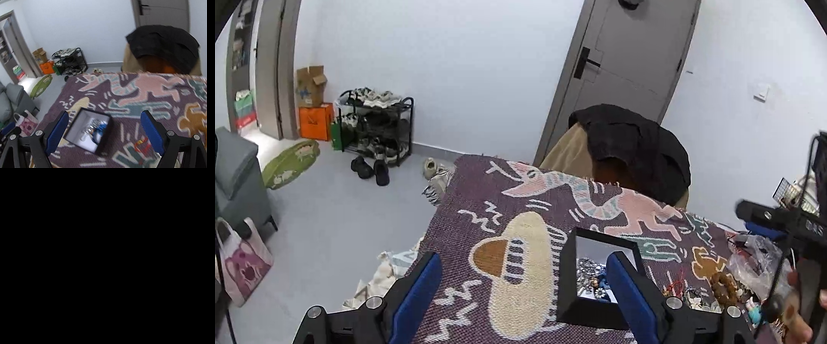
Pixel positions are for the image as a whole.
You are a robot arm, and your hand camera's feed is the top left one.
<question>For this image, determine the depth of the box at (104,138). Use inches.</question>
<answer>9.6 inches</answer>
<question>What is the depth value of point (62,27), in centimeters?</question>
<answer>159.4 centimeters</answer>
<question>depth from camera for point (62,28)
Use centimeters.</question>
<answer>160.8 centimeters</answer>
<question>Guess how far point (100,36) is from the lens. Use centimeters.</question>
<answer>157.5 centimeters</answer>
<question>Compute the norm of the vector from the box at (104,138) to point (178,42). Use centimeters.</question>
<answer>60.2 centimeters</answer>
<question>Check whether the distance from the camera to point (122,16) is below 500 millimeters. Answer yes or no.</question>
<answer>No</answer>
